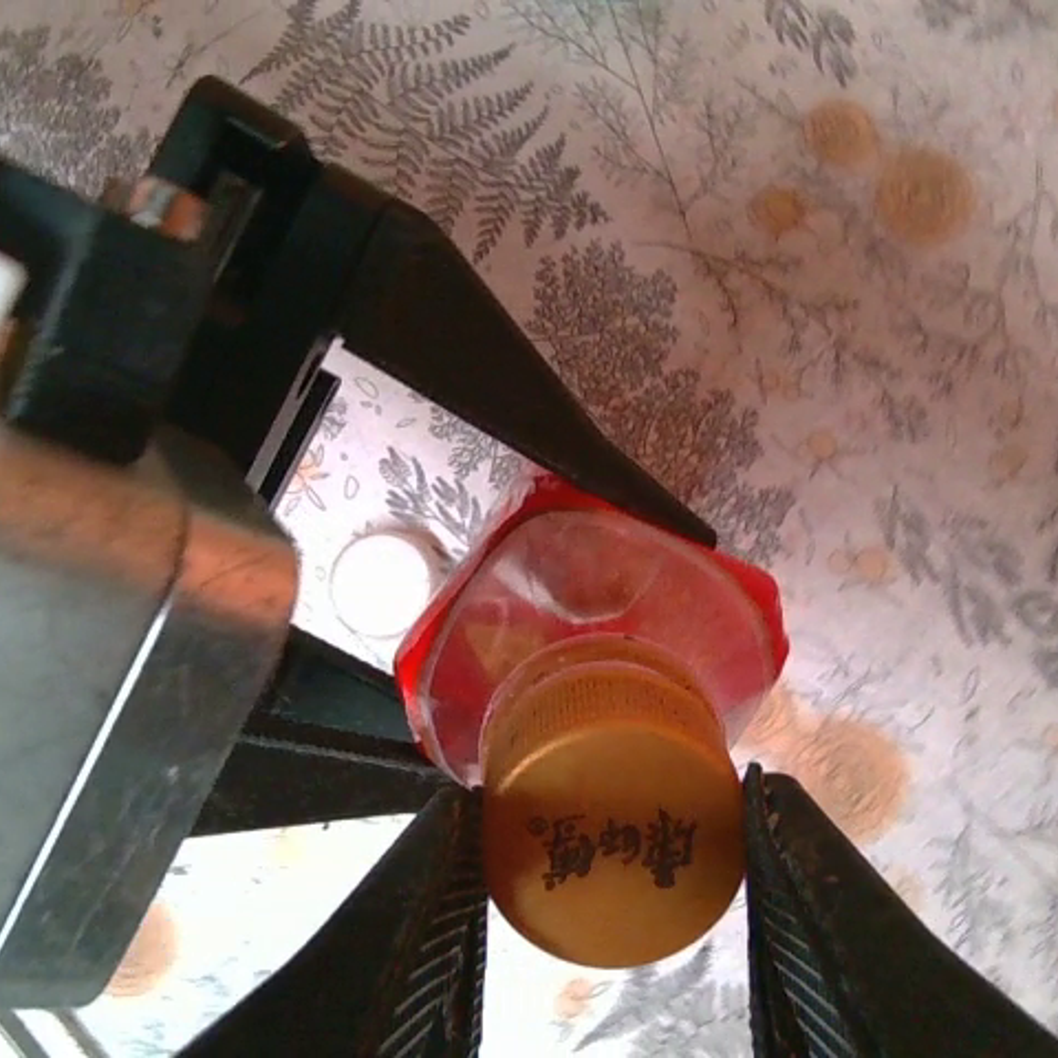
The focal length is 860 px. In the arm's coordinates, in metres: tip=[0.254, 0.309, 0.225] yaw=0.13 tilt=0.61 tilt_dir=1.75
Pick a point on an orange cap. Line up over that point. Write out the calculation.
Orange cap: at (611, 849)
Spot straight below the gripper: (609, 824)
Error right in the image ≈ 0.000 m
Error up in the image ≈ -0.001 m
Image right, in the arm's axes = (cos(yaw), sin(yaw)) = (cos(0.13), sin(0.13)) = (0.992, 0.130)
Image up, in the arm's axes = (-sin(yaw), cos(yaw)) = (-0.130, 0.992)
Move = error right × image right + error up × image up = 0.000 × (0.992, 0.130) + (-0.001) × (-0.130, 0.992) = (0.000, -0.001) m
Target = tip + move = (0.254, 0.309) + (0.000, -0.001) = (0.254, 0.308) m
Length of the move = √(0.000² + (-0.001)²) = 0.001 m
Lined up before moving (within 0.02 m)? 0.001 < 0.02, so yes
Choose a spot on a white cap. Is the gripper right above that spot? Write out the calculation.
White cap: at (384, 580)
Spot straight below the gripper: (609, 824)
Error right in the image ≈ -0.088 m
Error up in the image ≈ 0.047 m
Image right, in the arm's axes = (cos(yaw), sin(yaw)) = (cos(0.13), sin(0.13)) = (0.992, 0.130)
Image up, in the arm's axes = (-sin(yaw), cos(yaw)) = (-0.130, 0.992)
Move = error right × image right + error up × image up = -0.088 × (0.992, 0.130) + 0.047 × (-0.130, 0.992) = (-0.093, 0.035) m
Target = tip + move = (0.254, 0.309) + (-0.093, 0.035) = (0.161, 0.344) m
Length of the move = √((-0.093)² + 0.035²) = 0.099 m
Lined up (within 0.02 m)? 0.099 ≥ 0.02, so no
